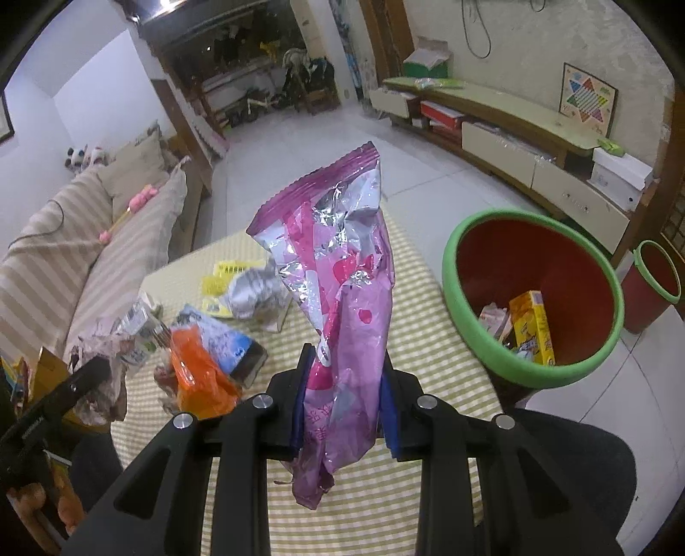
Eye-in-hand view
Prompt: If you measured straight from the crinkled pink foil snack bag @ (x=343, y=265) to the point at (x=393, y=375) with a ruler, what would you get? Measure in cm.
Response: 4.8

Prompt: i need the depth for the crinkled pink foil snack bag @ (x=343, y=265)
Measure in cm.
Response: 10.7

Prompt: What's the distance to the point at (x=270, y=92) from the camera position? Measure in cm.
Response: 346.2

